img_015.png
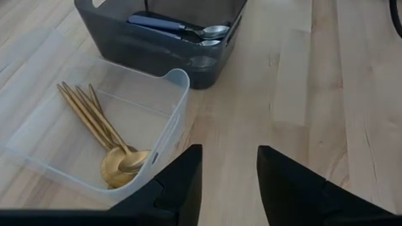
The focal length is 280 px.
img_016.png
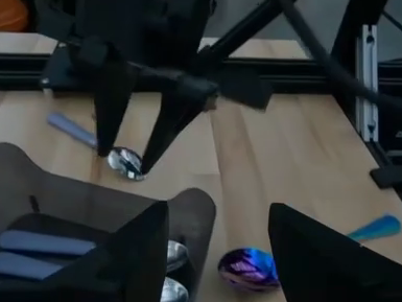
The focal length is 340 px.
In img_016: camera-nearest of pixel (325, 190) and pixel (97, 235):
pixel (97, 235)
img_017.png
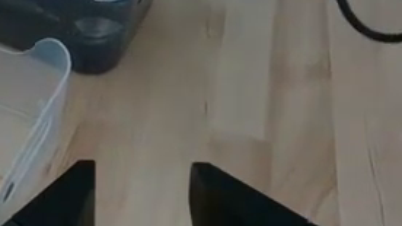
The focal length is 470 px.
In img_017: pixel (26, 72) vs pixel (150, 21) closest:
pixel (26, 72)
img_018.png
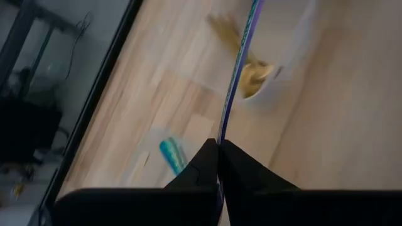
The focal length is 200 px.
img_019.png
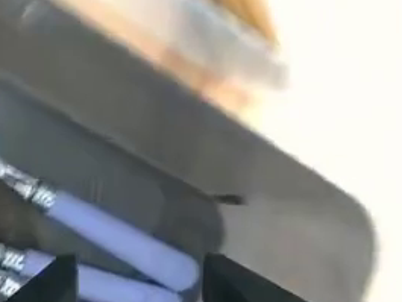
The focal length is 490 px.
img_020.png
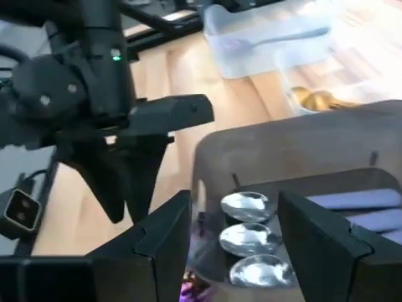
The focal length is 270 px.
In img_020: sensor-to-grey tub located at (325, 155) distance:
268 millimeters
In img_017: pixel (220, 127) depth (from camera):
352 millimeters
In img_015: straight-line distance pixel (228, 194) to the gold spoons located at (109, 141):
136 millimeters
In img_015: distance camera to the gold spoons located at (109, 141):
293 millimeters
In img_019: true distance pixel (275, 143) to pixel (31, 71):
139 millimeters
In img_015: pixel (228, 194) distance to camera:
280 millimeters
